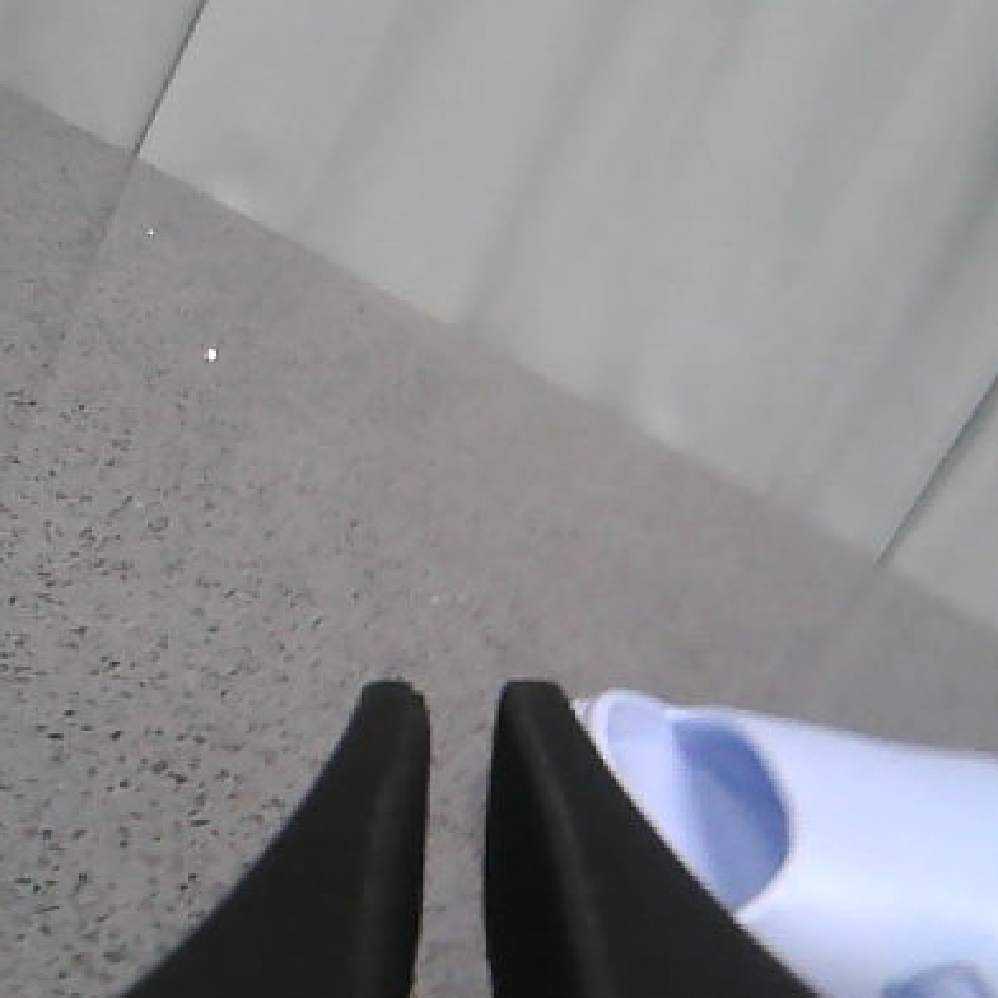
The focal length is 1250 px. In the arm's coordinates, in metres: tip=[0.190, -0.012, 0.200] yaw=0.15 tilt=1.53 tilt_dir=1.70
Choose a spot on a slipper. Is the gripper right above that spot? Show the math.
Slipper: at (915, 879)
Spot straight below the gripper: below the image
Error right in the image ≈ 0.148 m
Error up in the image ≈ 0.120 m
Image right, in the arm's axes = (cos(yaw), sin(yaw)) = (cos(0.15), sin(0.15)) = (0.989, 0.149)
Image up, in the arm's axes = (-sin(yaw), cos(yaw)) = (-0.149, 0.989)
Move = error right × image right + error up × image up = 0.148 × (0.989, 0.149) + 0.120 × (-0.149, 0.989) = (0.128, 0.141) m
Target = tip + move = (0.190, -0.012) + (0.128, 0.141) = (0.318, 0.129) m
Length of the move = √(0.128² + 0.141²) = 0.190 m
Lined up (within 0.02 m)? 0.190 ≥ 0.02, so no
